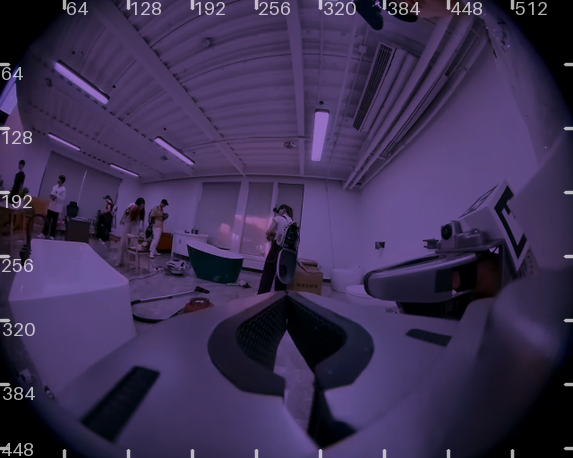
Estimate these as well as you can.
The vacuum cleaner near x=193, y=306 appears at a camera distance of 0.75m.
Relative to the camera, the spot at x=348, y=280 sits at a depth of 2.53m.
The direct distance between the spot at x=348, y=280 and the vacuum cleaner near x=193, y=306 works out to 2.68m.
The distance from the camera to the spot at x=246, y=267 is 3.62m.
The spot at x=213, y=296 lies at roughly 1.75m from the camera.
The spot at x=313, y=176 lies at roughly 3.43m from the camera.
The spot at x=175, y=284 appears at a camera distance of 1.81m.
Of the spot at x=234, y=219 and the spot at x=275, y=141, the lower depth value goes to the spot at x=275, y=141.
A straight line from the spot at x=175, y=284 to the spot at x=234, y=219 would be 2.39m long.
